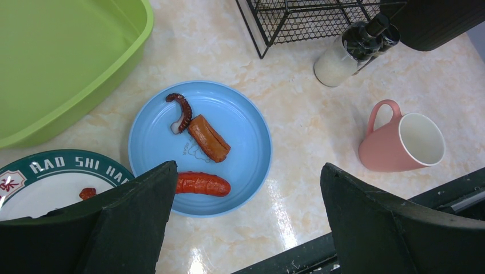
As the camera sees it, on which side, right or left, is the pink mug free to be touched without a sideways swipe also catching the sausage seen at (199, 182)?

Right.

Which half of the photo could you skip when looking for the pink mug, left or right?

Left.

